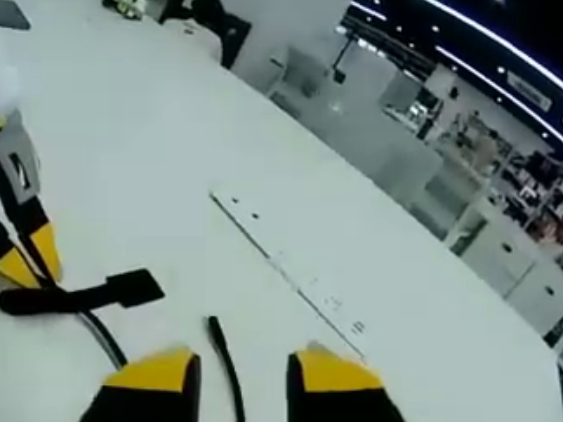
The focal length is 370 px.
(1) i need the depth for the surface at (x=430, y=405)
(A) 25.2 in (B) 14.3 in (C) 8.1 in
Solution: B
(2) How far away does the surface at (x=134, y=132) sit from the point where this was shot?
(A) 39.0 in (B) 20.0 in
Solution: B
(3) Which of the surface at (x=296, y=7) and the surface at (x=212, y=73) is at the front, depth-wise?
(A) the surface at (x=296, y=7) (B) the surface at (x=212, y=73)
Solution: B
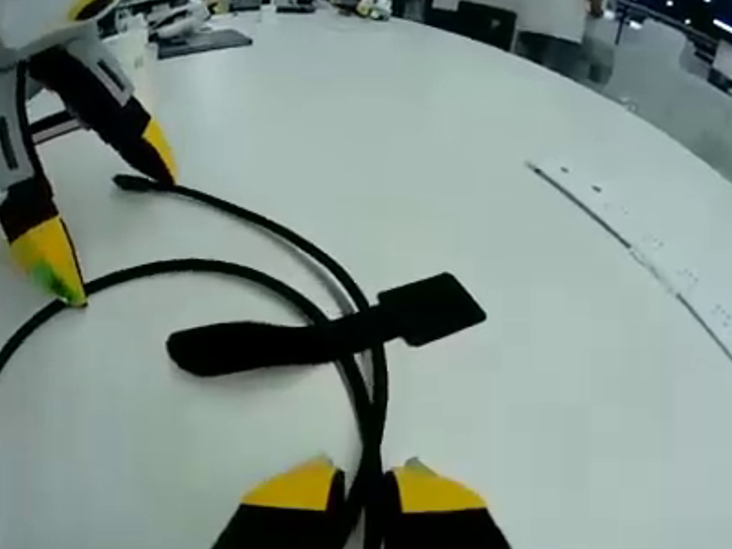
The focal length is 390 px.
(4) i need the depth for the surface at (x=380, y=358)
(A) 29.7 in (B) 17.4 in (C) 6.0 in (D) 10.2 in
Solution: C
(5) How far away does the surface at (x=404, y=408) sit from the point where this was shot?
(A) 1.3 in (B) 2.7 in (C) 5.5 in (D) 11.3 in
Solution: C
(6) Which of the surface at (x=72, y=202) and the surface at (x=57, y=138) is at the front, depth-wise?
(A) the surface at (x=57, y=138) (B) the surface at (x=72, y=202)
Solution: B
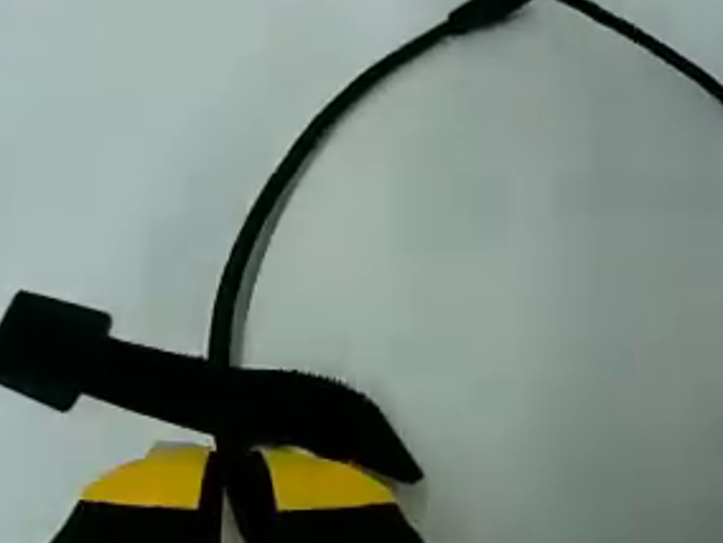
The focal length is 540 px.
(7) i need the depth for the surface at (x=423, y=156)
(A) 12.2 in (B) 6.9 in
Solution: B
(8) How far away does the surface at (x=238, y=253) sit from the point where this was shot?
(A) 6.2 in (B) 3.2 in
Solution: A
(9) Which of the surface at (x=324, y=266) and the surface at (x=248, y=57) is at the front, depth-wise?
(A) the surface at (x=248, y=57) (B) the surface at (x=324, y=266)
Solution: B
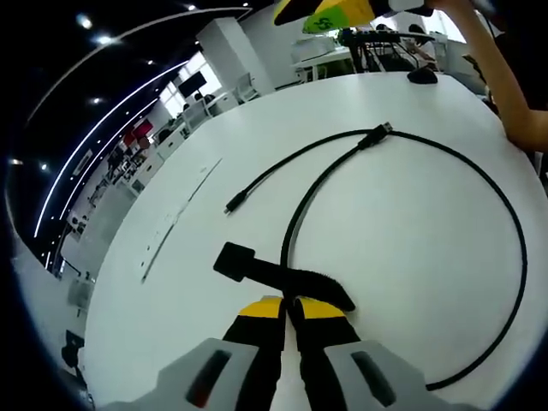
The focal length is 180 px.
(10) i need the depth for the surface at (x=205, y=170)
(A) 9.0 in (B) 3.8 in (C) 5.9 in (D) 13.7 in
Solution: D
(11) How far away does the surface at (x=302, y=240) sit from the point where this was shot?
(A) 3.1 in (B) 23.4 in (C) 11.9 in (D) 6.1 in
Solution: D
(12) Which of the surface at (x=151, y=145) and the surface at (x=405, y=148) is at the front, depth-wise?
(A) the surface at (x=405, y=148) (B) the surface at (x=151, y=145)
Solution: A
